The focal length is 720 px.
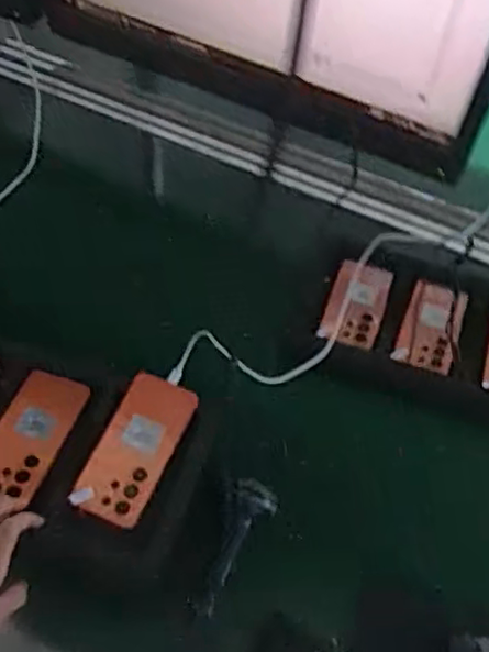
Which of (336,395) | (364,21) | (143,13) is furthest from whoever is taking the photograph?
(336,395)

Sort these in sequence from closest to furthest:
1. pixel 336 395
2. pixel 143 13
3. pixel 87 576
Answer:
pixel 143 13
pixel 87 576
pixel 336 395

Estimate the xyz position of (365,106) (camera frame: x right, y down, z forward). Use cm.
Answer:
(8.8, -15.8, 56.0)

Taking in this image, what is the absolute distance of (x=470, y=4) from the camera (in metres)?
0.477

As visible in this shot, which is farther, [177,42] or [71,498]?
[71,498]

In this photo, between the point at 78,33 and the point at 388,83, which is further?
the point at 78,33

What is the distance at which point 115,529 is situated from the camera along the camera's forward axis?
72.4 cm

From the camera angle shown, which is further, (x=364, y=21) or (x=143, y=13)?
(x=143, y=13)

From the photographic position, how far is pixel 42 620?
2.271 ft

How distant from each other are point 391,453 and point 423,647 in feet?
0.718

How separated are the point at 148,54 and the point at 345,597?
1.839 feet

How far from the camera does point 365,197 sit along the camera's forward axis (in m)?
1.187

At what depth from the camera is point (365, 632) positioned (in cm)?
73.9

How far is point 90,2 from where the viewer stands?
0.614 metres

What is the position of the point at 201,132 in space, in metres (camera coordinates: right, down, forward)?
(-0.074, -0.318, 1.259)

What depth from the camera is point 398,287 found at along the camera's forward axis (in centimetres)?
106.0

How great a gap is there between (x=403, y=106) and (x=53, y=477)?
19.35 inches

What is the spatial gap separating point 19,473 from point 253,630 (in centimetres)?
29.8

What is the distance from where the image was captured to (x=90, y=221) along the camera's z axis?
3.894ft

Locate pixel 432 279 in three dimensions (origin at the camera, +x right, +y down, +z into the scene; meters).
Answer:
(0.271, -0.063, 1.077)

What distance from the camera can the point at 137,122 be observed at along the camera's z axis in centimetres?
129.0

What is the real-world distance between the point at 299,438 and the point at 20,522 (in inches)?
12.46

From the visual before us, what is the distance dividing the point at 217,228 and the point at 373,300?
12.53 inches
